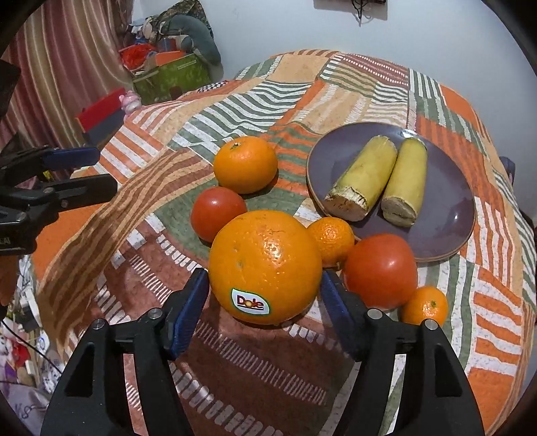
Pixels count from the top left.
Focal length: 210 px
**Question:** I'm trying to figure out if the purple plate or the large orange at (265, 264) is closer to the camera. Which?
**Answer:** The large orange

**Question:** What's the grasp width for the large orange at (265, 264) (cm)?
**Answer:** 6.0 cm

**Question:** How far does the camera sit from the tomato at (217, 205) (cm)?
**Answer:** 14.9 cm

